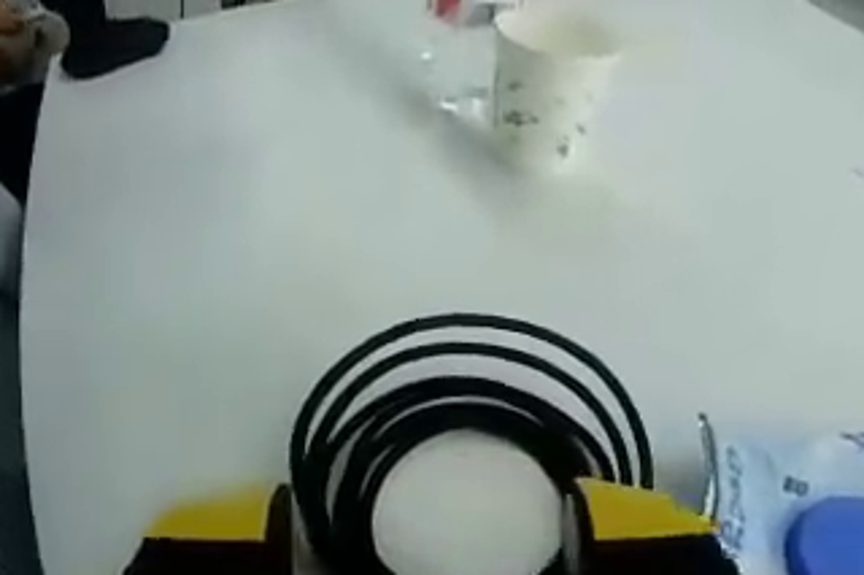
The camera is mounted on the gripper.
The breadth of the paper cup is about 6 centimetres.
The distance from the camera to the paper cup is 27 centimetres.
